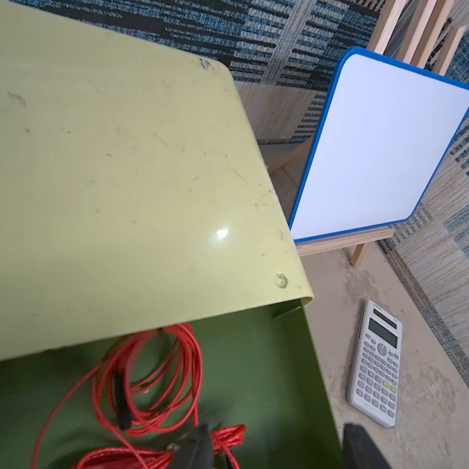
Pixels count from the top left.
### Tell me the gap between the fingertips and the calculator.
About 0.417 meters.

